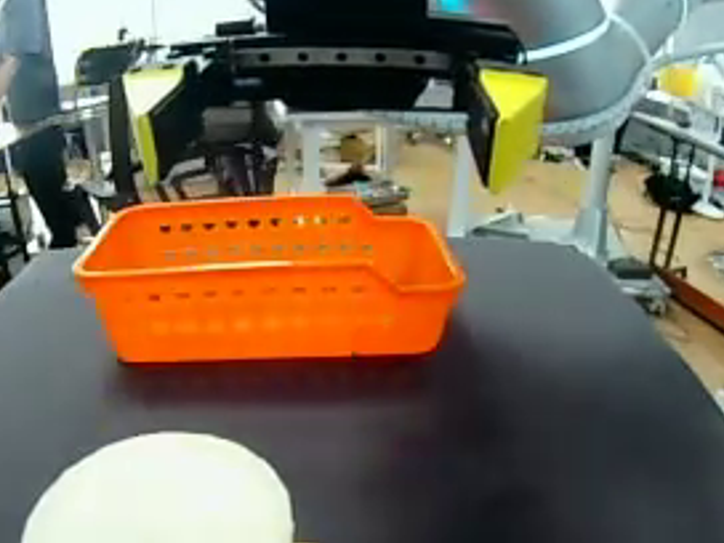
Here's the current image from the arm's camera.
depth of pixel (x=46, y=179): 2.16 m
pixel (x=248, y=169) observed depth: 1.51 m
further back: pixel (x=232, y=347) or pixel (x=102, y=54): Pixel (x=102, y=54)
